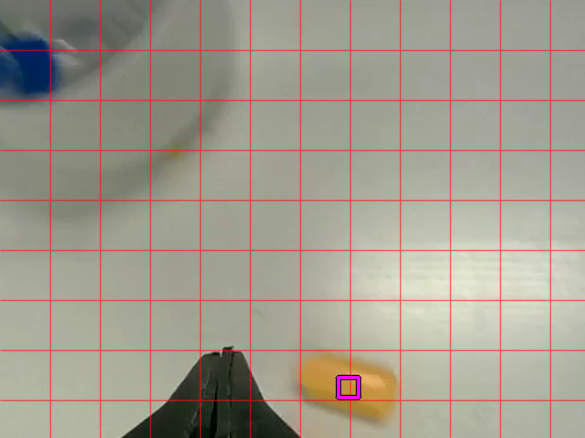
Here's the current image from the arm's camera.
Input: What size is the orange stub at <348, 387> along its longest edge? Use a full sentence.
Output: The estimated length of the orange stub at <348, 387> is 1.9 inches.
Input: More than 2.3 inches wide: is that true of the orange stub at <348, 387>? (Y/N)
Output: N.
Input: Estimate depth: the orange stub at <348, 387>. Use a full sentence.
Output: In this image, the depth of the orange stub at <348, 387> is roughly 10.7 inches.
